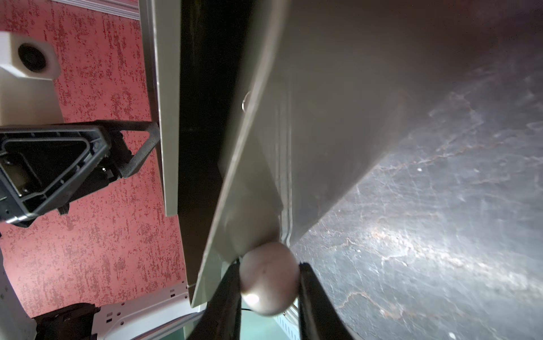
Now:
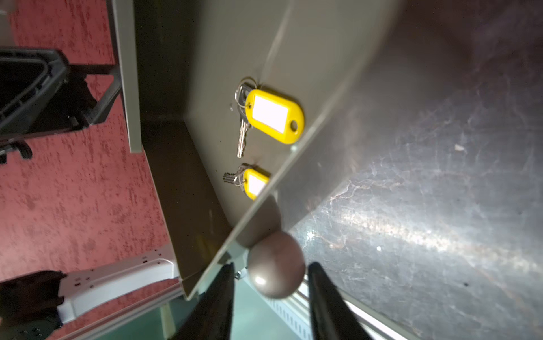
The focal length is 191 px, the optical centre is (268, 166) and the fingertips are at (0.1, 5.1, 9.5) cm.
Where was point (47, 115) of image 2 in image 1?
[85, 183]
